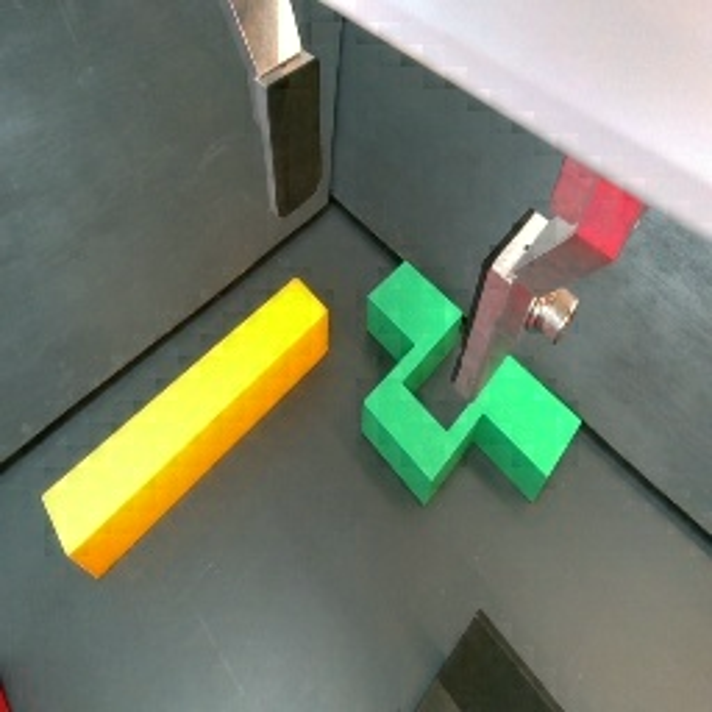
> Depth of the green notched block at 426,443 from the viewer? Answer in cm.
28.3 cm
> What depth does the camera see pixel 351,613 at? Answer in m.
0.263 m
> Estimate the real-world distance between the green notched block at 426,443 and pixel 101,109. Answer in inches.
11.7 in
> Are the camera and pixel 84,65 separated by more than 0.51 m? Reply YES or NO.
NO
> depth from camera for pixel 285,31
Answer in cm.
13.1 cm
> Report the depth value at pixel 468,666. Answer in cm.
23.1 cm
